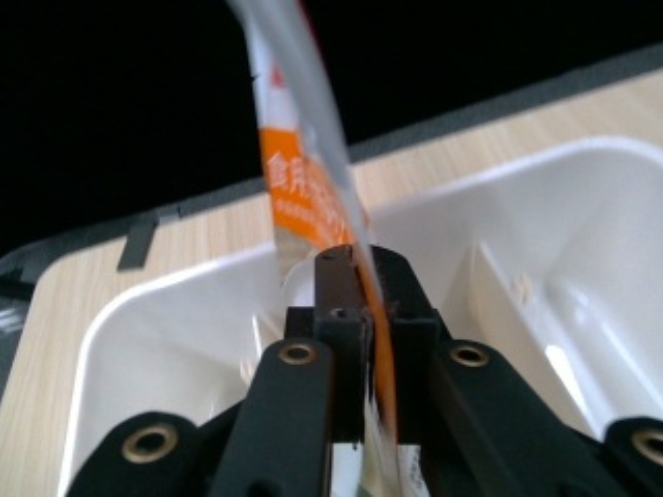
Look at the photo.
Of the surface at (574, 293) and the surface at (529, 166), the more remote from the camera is the surface at (574, 293).
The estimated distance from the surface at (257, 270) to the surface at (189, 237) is 172 mm.
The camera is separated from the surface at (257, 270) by 190 mm.
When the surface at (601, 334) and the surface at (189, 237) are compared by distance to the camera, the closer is the surface at (601, 334).
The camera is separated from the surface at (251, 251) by 187 mm.
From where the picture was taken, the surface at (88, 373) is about 169 mm away.
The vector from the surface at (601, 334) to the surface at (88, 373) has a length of 231 mm.
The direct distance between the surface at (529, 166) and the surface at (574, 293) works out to 86 mm.
